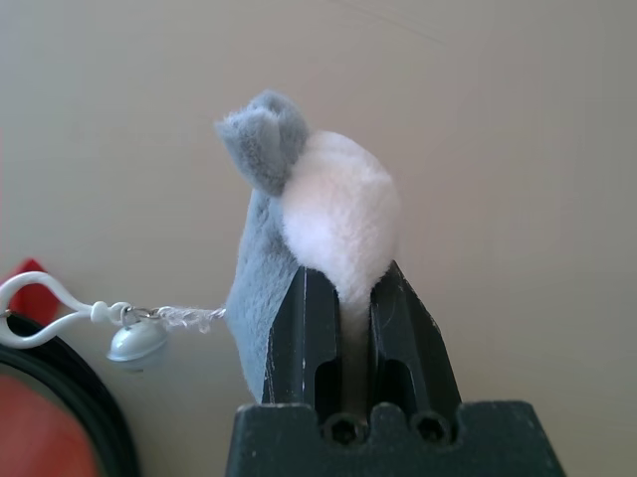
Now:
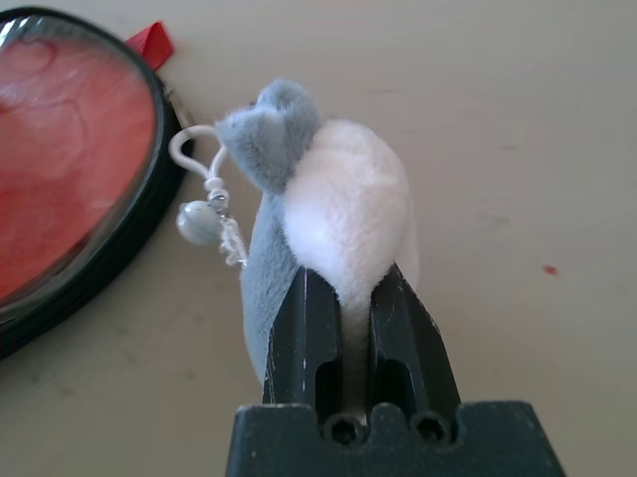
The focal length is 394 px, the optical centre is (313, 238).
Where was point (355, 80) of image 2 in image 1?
out of view
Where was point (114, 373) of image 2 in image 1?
out of view
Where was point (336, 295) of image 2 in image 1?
moved
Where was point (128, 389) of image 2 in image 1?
out of view
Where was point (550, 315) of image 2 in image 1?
out of view
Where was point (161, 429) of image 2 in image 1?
out of view
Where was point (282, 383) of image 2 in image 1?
on the gripper
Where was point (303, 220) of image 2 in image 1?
moved
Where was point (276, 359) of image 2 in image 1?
on the gripper
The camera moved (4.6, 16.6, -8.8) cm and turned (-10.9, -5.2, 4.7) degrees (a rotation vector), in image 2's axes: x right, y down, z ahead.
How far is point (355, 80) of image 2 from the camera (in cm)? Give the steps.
Same point in image 1: out of view, so can't triangulate
Estimated depth ≈ 21.6 cm
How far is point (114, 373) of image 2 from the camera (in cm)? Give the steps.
Same point in image 1: out of view, so can't triangulate
Estimated depth ≈ 16.0 cm
